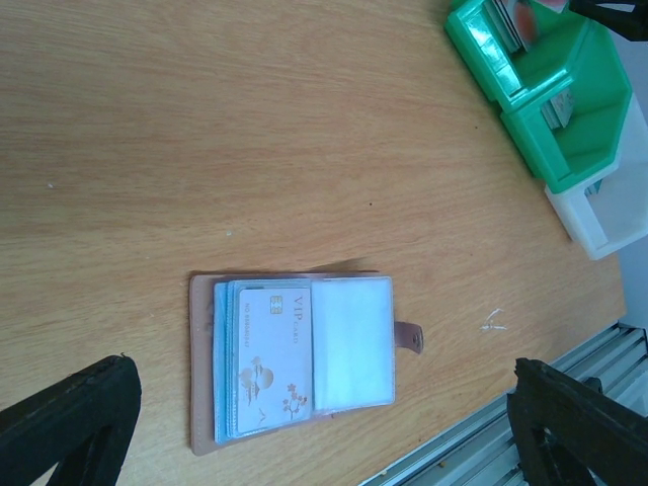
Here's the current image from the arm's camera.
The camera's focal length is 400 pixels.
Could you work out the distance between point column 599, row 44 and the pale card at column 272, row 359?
The distance is about 53.1 centimeters.
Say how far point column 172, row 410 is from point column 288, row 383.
It comes to 7.1 centimeters.
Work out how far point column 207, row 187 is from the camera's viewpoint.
About 25.1 centimeters from the camera.
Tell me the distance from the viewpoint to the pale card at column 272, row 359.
I'd say 25.2 centimeters.
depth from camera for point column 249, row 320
It's 24.4 centimeters away.
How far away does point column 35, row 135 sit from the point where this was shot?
The camera is 20.1 centimeters from point column 35, row 135.
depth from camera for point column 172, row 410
About 22.7 centimeters from the camera.
